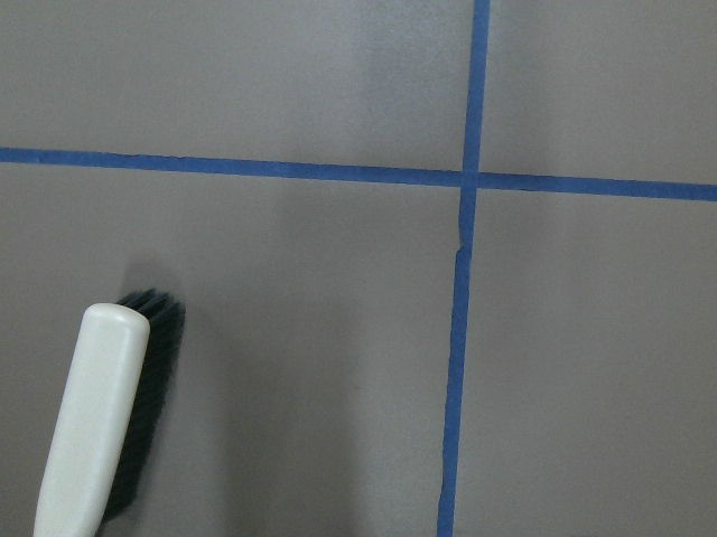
[request] Find the distance between the spot at <6, 244> and the camera.
a) 17.2 cm
b) 71.7 cm
c) 35.2 cm
[reply] c
[request] Compute the norm of the vector from the spot at <438, 376> to the spot at <53, 338>.
a) 12.0 cm
b) 25.9 cm
c) 38.1 cm
d) 17.6 cm
[reply] b
[request] So how far away from us is the spot at <131, 73> in this picture?
a) 66.1 cm
b) 34.4 cm
[reply] b
[request] What is the distance between the camera and the spot at <53, 338>?
a) 58.2 cm
b) 35.0 cm
c) 21.0 cm
d) 96.7 cm
[reply] b
[request] Give the 3D distance separating the spot at <131, 73> and the spot at <657, 44>.
a) 68.7 cm
b) 33.6 cm
c) 16.4 cm
[reply] b
[request] What's the distance between the spot at <441, 36> and the spot at <1, 156>?
a) 15.6 cm
b) 4.1 cm
c) 8.0 cm
d) 30.5 cm
[reply] d
[request] Quick one: depth of the spot at <438, 376>?
a) 66.5 cm
b) 133.9 cm
c) 16.4 cm
d) 33.0 cm
[reply] d
[request] depth of the spot at <441, 36>
a) 17.6 cm
b) 32.8 cm
c) 61.1 cm
d) 113.9 cm
[reply] b
